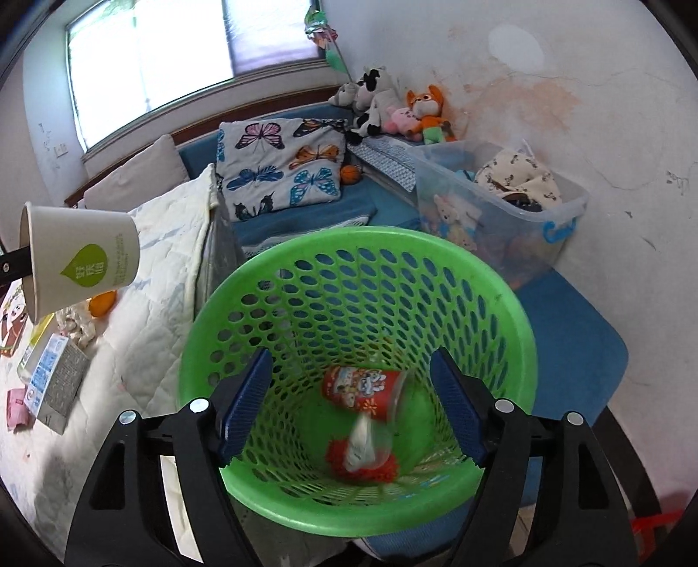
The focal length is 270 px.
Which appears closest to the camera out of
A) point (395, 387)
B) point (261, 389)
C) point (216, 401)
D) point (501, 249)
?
point (216, 401)

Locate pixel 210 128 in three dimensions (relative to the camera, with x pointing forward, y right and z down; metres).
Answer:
(1.182, -0.792, -0.855)

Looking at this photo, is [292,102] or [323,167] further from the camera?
[292,102]

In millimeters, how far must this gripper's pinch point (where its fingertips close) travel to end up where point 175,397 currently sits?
149

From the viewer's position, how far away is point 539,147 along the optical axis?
0.530 m

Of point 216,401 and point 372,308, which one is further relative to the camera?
point 372,308

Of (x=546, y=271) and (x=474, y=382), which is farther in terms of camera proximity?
(x=546, y=271)

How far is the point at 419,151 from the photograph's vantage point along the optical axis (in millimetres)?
672

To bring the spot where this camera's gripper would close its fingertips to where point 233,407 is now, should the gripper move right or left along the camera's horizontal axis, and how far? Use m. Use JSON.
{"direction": "left", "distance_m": 0.039}

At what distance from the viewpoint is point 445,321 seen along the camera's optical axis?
10.86 inches

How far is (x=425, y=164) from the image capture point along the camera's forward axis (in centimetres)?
58.6

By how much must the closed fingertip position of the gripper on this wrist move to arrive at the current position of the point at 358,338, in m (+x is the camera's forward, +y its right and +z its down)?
(0.238, 0.009, 0.042)

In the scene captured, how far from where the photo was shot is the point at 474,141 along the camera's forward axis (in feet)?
2.439

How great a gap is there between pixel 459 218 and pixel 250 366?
60.6 cm

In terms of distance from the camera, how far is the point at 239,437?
0.229ft

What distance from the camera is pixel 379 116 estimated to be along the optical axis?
98.3cm

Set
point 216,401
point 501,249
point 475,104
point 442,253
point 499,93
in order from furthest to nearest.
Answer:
point 475,104 → point 499,93 → point 501,249 → point 442,253 → point 216,401

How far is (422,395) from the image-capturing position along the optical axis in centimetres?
35.5

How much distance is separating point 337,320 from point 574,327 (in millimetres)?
560

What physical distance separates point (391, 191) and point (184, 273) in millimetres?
897

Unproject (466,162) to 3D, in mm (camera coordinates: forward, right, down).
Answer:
(750, 372, -384)

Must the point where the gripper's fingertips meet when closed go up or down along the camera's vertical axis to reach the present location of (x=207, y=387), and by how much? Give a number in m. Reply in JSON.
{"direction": "down", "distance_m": 0.045}

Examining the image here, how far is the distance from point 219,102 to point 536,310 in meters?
2.067

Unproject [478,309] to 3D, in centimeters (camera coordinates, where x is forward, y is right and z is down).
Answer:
(22.1, 11.4, 2.5)

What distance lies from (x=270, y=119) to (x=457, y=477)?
4.270 feet

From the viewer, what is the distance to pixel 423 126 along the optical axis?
859mm

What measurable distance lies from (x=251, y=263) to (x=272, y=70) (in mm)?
1919
